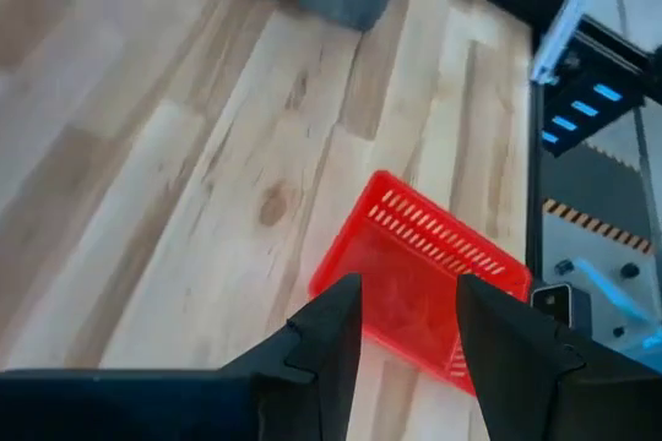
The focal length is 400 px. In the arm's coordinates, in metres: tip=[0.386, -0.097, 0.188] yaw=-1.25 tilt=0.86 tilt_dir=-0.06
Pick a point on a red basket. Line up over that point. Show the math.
Red basket: at (403, 244)
Where the gripper would land: (282, 361)
Offset right in the picture: about 0.095 m
Offset up in the picture: about 0.101 m
Picture right, in the arm's axes = (cos(yaw), sin(yaw)) = (cos(-1.25), sin(-1.25)) = (0.315, -0.949)
Picture up, in the arm's axes = (-sin(yaw), cos(yaw)) = (0.949, 0.315)
Move = offset right * picture right + offset up * picture up = 0.095 * (0.315, -0.949) + 0.101 * (0.949, 0.315) = (0.126, -0.058) m
Target = tip + move = (0.386, -0.097) + (0.126, -0.058) = (0.512, -0.155) m
Distance to move = sqrt(0.126^2 + (-0.058)^2) = 0.139 m
Already lined up (within 0.02 m)? 0.139 >= 0.02, so no
